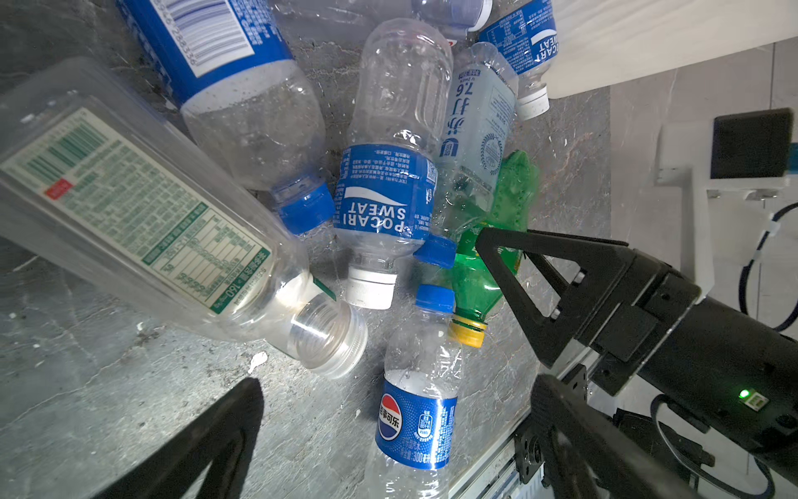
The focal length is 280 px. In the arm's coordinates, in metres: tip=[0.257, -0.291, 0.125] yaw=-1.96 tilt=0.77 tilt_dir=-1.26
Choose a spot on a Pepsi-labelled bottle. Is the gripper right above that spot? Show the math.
Pepsi-labelled bottle: at (417, 415)
Spot straight below the gripper: (321, 339)
Error right in the picture ≈ 0.068 m
Error up in the picture ≈ -0.064 m
Picture right, in the arm's axes = (cos(yaw), sin(yaw)) = (cos(-1.96), sin(-1.96)) = (-0.379, -0.925)
Picture up, in the arm's axes = (-sin(yaw), cos(yaw)) = (0.925, -0.379)
Move = error right * picture right + error up * picture up = 0.068 * (-0.379, -0.925) + (-0.064) * (0.925, -0.379) = (-0.085, -0.039) m
New position = tip + move = (0.257, -0.291) + (-0.085, -0.039) = (0.172, -0.330) m
Distance to move = sqrt((-0.085)^2 + (-0.039)^2) = 0.094 m
Lined up (within 0.02 m)? 0.094 >= 0.02, so no
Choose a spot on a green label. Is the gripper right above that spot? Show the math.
Green label: at (141, 207)
Spot straight below the gripper: (321, 339)
Error right in the picture ≈ -0.068 m
Error up in the picture ≈ 0.061 m
Picture right, in the arm's axes = (cos(yaw), sin(yaw)) = (cos(-1.96), sin(-1.96)) = (-0.379, -0.925)
Picture up, in the arm's axes = (-sin(yaw), cos(yaw)) = (0.925, -0.379)
Move = error right * picture right + error up * picture up = -0.068 * (-0.379, -0.925) + 0.061 * (0.925, -0.379) = (0.082, 0.040) m
New position = tip + move = (0.257, -0.291) + (0.082, 0.040) = (0.339, -0.251) m
Distance to move = sqrt(0.082^2 + 0.040^2) = 0.091 m
Lined up (within 0.02 m)? 0.091 >= 0.02, so no
